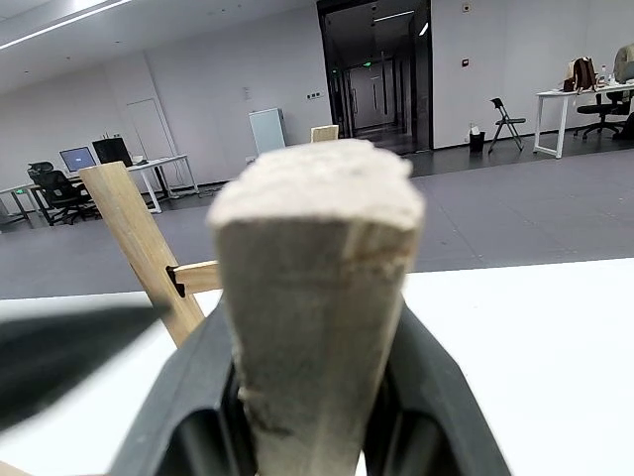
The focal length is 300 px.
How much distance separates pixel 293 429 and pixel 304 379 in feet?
0.043

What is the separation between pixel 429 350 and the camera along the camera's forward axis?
0.065 m

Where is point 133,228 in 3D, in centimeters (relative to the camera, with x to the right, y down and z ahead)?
(-13.4, -2.0, 22.1)

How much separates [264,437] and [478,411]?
0.141 feet

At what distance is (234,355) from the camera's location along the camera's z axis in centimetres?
5.9

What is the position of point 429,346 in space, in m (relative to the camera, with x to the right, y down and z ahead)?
(0.025, 0.020, 0.065)

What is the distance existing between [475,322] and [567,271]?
5.69 inches

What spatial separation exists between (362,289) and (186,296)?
0.224 m

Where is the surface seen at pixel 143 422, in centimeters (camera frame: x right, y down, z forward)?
(-3.1, 3.0, 5.4)

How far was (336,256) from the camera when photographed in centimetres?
4.9

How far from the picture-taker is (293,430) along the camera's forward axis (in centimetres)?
6.2

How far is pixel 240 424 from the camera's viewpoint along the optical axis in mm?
60

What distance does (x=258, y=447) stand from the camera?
0.064 m

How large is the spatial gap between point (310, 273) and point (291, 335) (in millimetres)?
13

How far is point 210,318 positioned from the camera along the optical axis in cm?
6.9

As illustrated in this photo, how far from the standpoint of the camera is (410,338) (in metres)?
0.066

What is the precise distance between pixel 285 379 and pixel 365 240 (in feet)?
0.103

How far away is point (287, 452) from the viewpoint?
0.065m
